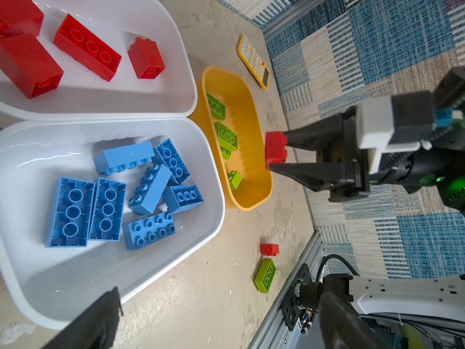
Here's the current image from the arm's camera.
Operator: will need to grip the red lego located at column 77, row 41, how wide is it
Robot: 3.6 cm
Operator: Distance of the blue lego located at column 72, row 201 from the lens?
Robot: 21.3 cm
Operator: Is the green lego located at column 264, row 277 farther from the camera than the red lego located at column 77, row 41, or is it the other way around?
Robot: The green lego
